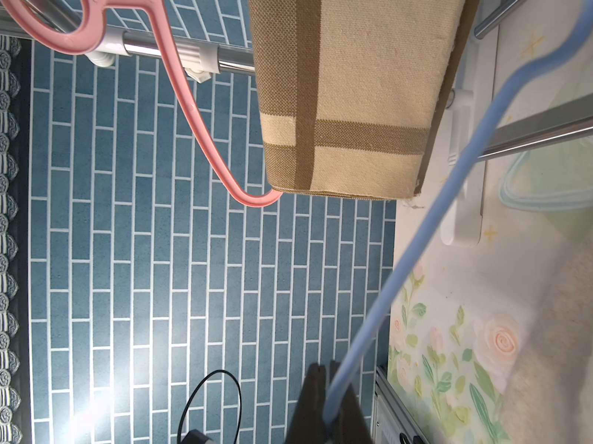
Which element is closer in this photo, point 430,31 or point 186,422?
point 430,31

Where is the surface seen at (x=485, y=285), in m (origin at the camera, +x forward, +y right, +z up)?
(0.325, 0.267, -0.084)

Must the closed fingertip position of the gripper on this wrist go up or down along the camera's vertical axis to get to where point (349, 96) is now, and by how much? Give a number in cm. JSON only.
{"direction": "up", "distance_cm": 17.7}

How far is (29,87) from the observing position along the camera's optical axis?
0.591 metres

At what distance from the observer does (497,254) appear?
1.012ft

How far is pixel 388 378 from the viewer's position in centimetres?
60.3

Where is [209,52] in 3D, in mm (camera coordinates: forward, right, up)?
(300, -96, 179)

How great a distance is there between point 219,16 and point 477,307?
2.184ft

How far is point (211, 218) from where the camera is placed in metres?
0.627

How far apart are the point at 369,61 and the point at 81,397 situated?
85.4cm

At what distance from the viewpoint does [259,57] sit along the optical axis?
254 mm

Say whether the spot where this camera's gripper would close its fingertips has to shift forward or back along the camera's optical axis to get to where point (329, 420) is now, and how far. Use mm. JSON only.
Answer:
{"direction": "back", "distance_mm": 27}

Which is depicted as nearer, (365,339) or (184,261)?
(365,339)

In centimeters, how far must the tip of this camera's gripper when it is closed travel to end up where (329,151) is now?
25.2

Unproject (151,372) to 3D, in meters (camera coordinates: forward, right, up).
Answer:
(0.625, -0.345, -0.338)

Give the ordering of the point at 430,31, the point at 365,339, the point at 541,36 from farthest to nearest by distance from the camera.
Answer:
1. the point at 541,36
2. the point at 430,31
3. the point at 365,339

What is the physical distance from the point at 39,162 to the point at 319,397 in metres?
0.775

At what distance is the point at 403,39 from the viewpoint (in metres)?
0.233

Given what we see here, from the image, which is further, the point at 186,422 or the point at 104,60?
the point at 186,422

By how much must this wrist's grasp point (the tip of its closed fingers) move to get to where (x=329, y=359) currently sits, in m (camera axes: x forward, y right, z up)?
(0.571, 0.083, -0.297)

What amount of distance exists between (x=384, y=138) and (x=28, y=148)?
0.733 metres

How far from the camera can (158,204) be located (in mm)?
616

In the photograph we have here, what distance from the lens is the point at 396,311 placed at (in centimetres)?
57.6

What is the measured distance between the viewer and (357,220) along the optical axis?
0.662 m

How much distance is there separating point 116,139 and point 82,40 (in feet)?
1.328

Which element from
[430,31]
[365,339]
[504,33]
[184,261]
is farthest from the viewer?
[184,261]

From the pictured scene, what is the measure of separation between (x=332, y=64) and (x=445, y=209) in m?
0.234
